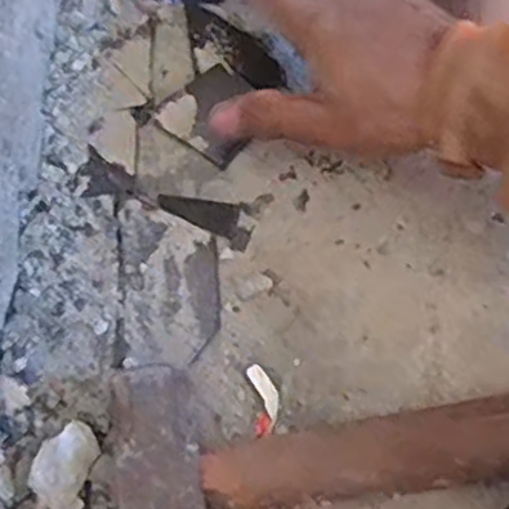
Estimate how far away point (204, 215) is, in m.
0.406
